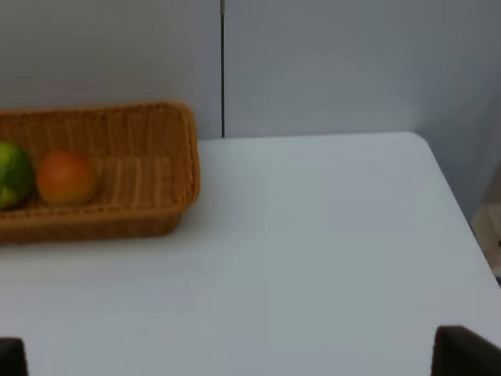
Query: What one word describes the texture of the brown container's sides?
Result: Woven
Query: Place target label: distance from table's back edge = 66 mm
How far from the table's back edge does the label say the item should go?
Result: The label says it should go 66 mm from the table's back edge.
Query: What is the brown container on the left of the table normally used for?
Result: Holding fruit or other food
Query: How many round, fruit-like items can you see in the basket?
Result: Two items
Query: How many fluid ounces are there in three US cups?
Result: There are 24 US fluid ounces in three US cups.
Query: How far are you from the tan basket at (149, 209)? Measure from the fingertips. [inches] Format: JSON
Result: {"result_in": 17.5}
